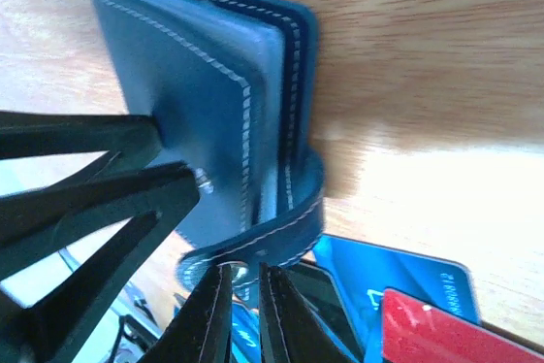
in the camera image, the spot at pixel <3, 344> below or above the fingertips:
Below
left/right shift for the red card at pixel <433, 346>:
Right: 6.1 centimeters
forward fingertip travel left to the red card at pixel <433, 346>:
1.1 centimeters
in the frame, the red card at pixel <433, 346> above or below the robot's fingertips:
Below
